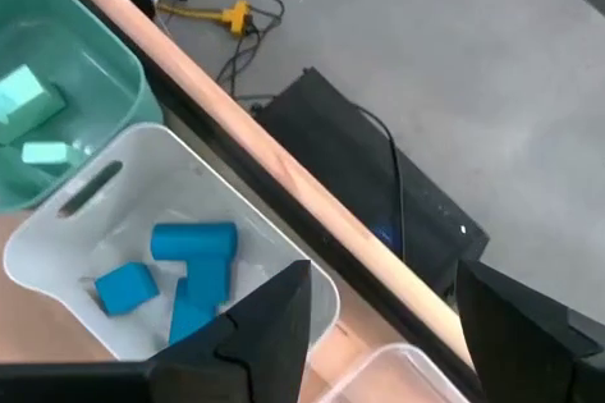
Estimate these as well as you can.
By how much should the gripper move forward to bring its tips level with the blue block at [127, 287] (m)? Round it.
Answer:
0.17 m
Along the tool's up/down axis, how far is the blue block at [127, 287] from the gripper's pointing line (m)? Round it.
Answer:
0.11 m down
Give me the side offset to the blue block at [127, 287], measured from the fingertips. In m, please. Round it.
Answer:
0.18 m left
